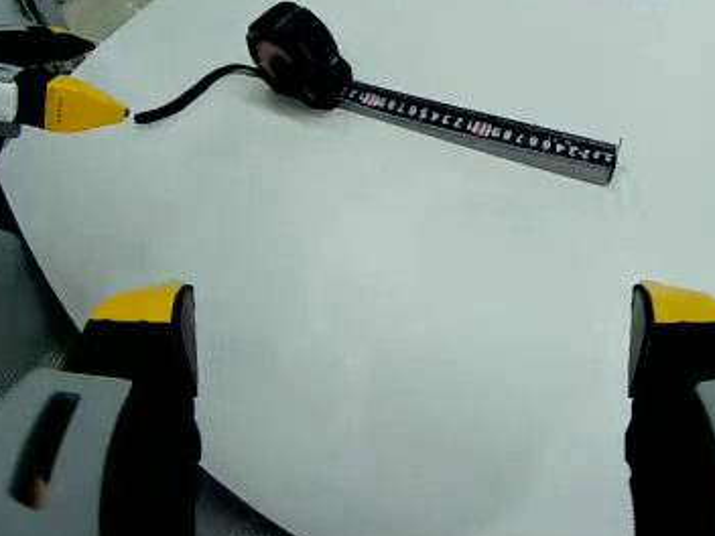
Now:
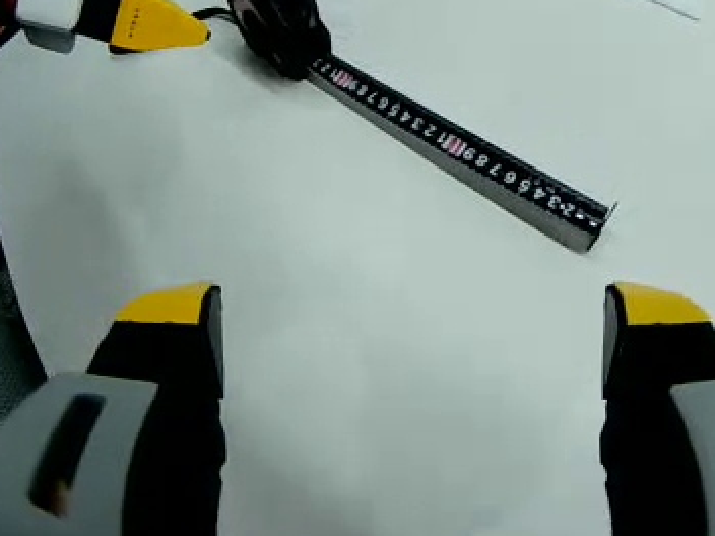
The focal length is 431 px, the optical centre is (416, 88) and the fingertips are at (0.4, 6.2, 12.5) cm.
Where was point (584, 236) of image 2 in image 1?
[603, 170]
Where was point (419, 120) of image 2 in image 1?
[447, 116]
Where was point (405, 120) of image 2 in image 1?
[435, 119]
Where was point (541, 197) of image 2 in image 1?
[562, 150]
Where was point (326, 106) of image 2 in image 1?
[363, 125]
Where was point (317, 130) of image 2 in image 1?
[362, 145]
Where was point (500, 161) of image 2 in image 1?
[522, 131]
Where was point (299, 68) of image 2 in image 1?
[329, 98]
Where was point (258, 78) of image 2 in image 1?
[293, 115]
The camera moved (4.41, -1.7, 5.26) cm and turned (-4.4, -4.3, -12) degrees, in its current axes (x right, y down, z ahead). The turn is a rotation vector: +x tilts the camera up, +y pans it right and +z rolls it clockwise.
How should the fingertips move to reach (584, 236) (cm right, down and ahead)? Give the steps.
Match in image 1: (603, 170)
Lens distortion: significant, but it mostly cancels in the depth
Corrected for the turn = (603, 170) rotated by (4.4, 4.3, 12) degrees = (621, 180)
Disparity in y = 180 − 236 = -56 px
Pixels from centre = 180 − 88 = 92 px
Depth = (focal length × move down − pixels from centre × move ahead) ÷ disparity = (431 × (-1.7) − 92 × 5.26) ÷ (-56) = (-732.7 − 483.92) ÷ (-56) = -1216.62 ÷ (-56) = 21.7 cm
Right of the camera ≈ 9.4 cm
Down from the camera ≈ 8.2 cm
Offset = (right, down, depth) − fingertips = (9.4, 8.2, 21.7) − (0.4, 6.2, 12.5) = (9.0, 2.0, 9.2) cm
Would the fingertips close on that exact spot? no
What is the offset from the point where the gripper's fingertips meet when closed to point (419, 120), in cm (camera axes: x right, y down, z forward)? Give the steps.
Match in image 1: (447, 116)
Lens distortion: small
Corrected for the turn = (447, 116) rotated by (4.4, 4.3, 12) degrees = (476, 92)
Disparity in x = 476 − 419 = 57 px
Pixels from centre = 476 − 416 = 60 px
Depth = (focal length × move right − pixels from centre × move ahead) ÷ disparity = (431 × 4.41 − 60 × 5.26) ÷ 57 = (1900.71 − 315.6) ÷ 57 = 1585.11 ÷ 57 = 27.8 cm
Right of the camera = (x − centre x) × depth ÷ focal length = (419 − 416) × 27.8 ÷ 431 = 0.2 cm
Down from the camera = (y − centre y) × depth ÷ focal length = (120 − 88) × 27.8 ÷ 431 = 2.1 cm
Offset = (right, down, depth) − fingertips = (0.2, 2.1, 27.8) − (0.4, 6.2, 12.5) = (-0.2, -4.1, 15.3) cm
Would the fingertips close on that exact spot? no
